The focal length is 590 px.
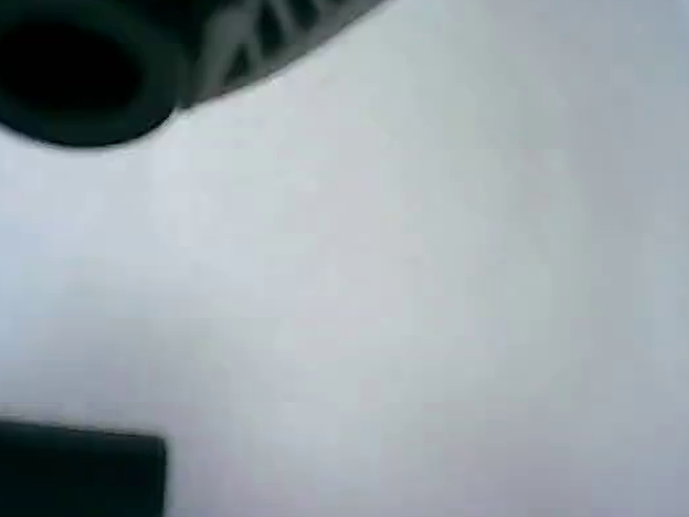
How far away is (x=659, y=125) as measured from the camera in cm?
15.6

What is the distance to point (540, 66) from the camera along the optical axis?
151mm

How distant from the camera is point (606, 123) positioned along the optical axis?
0.157 m

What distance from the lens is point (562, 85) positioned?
0.501 feet

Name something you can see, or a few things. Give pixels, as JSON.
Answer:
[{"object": "dark block", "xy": [34, 507]}, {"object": "black sleeve", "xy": [64, 75]}]

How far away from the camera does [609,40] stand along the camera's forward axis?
0.148 m

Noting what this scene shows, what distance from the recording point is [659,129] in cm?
15.7

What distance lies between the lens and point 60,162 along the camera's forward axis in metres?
0.167
